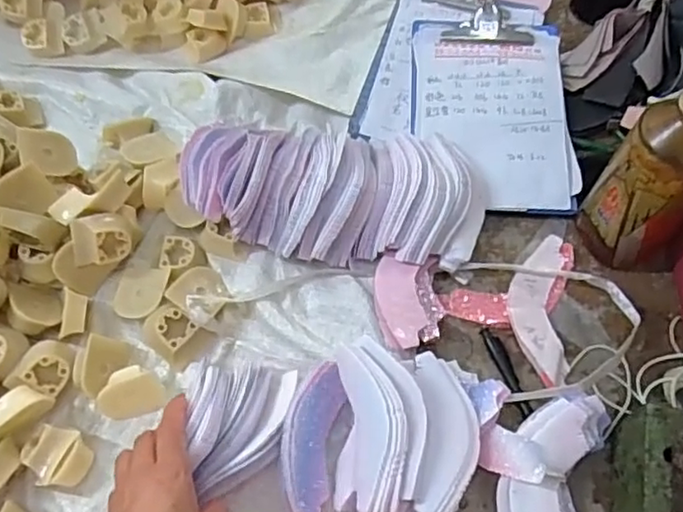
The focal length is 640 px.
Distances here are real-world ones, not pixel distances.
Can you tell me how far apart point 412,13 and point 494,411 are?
1.404ft

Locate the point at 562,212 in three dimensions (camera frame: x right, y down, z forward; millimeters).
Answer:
(197, -39, 573)

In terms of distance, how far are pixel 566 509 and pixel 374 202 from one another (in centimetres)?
27.8

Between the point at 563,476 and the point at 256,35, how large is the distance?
20.82 inches

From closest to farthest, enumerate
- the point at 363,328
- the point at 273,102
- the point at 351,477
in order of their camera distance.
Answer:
the point at 351,477, the point at 363,328, the point at 273,102

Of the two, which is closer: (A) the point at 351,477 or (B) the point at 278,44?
(A) the point at 351,477

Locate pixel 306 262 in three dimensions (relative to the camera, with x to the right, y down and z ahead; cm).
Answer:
(-3.0, 0.5, 55.2)

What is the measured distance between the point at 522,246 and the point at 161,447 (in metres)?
0.341

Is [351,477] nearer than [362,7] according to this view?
Yes

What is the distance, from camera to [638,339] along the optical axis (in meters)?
0.526

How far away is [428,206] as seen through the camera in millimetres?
538

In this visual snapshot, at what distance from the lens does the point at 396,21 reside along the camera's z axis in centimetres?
67.6

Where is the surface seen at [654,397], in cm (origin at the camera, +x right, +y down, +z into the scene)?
(24.5, 11.0, 50.1)

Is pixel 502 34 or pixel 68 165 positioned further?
pixel 502 34

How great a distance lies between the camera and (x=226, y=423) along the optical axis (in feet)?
1.489

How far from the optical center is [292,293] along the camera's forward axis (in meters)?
0.548

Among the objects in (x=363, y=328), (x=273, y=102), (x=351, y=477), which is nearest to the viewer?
(x=351, y=477)

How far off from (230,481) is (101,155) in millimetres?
345

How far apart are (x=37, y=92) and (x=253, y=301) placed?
335mm

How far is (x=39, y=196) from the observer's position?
545mm

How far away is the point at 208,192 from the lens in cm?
54.4

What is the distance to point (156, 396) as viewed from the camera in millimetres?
496

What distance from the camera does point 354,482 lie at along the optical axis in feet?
1.489
